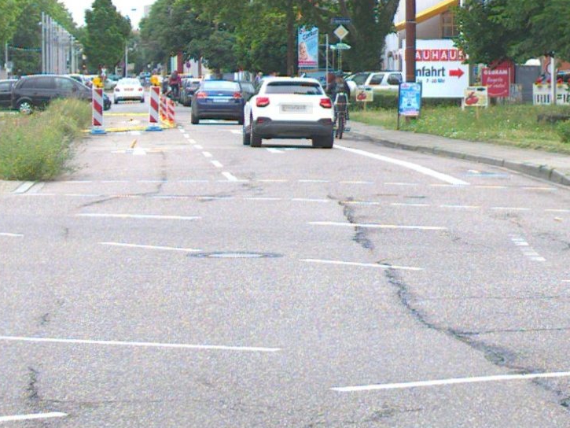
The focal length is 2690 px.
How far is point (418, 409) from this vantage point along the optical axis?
41.1ft

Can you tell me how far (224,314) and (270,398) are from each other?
468 cm

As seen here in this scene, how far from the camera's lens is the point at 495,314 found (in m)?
17.5

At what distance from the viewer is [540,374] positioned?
13860mm

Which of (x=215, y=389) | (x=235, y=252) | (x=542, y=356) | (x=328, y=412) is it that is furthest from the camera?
(x=235, y=252)

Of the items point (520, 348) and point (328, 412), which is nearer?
point (328, 412)

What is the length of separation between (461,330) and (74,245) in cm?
871

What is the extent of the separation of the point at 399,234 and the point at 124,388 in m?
13.5

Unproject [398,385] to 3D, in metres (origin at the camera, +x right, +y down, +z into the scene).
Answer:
(0.56, 0.84, 13.43)

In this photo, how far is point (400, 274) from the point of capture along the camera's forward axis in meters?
20.9

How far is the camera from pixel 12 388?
13329mm

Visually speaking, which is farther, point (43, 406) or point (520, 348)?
point (520, 348)

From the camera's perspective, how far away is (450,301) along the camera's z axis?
1846 centimetres

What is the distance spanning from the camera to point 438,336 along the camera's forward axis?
51.9 ft

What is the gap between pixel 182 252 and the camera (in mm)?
23425

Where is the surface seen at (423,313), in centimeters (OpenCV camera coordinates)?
(90, 65, 1759)

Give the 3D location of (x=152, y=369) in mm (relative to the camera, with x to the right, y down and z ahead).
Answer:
(-690, 808, 14152)

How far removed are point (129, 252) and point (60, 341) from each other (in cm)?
776

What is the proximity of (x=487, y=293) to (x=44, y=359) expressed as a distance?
5.29 meters

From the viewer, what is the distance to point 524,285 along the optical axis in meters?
19.8

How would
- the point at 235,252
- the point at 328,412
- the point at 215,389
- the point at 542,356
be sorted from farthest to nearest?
1. the point at 235,252
2. the point at 542,356
3. the point at 215,389
4. the point at 328,412

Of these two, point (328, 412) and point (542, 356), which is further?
point (542, 356)

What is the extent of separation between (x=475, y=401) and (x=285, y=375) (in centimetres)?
142
